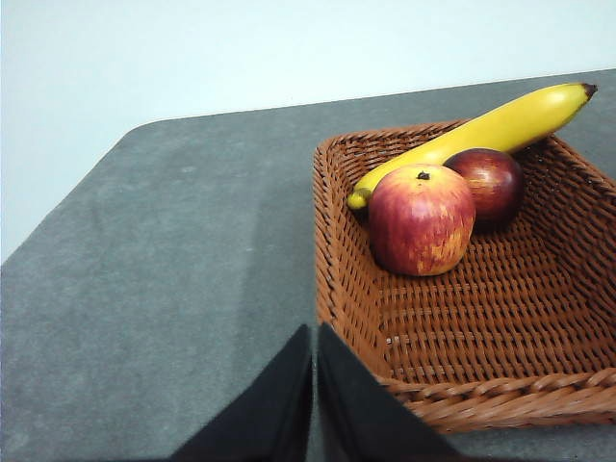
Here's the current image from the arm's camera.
Assess if the surface at column 261, row 213 is at a larger distance from the camera than the surface at column 426, row 227.
Answer: Yes
Quick one: depth of the surface at column 224, row 438? (Unit: mm) No need to be exact.
Answer: It's about 71 millimetres away.
Along the viewing direction, how far away is the surface at column 133, row 30? (Unit: mm) No need to be exact.
Answer: Looks like 635 millimetres.
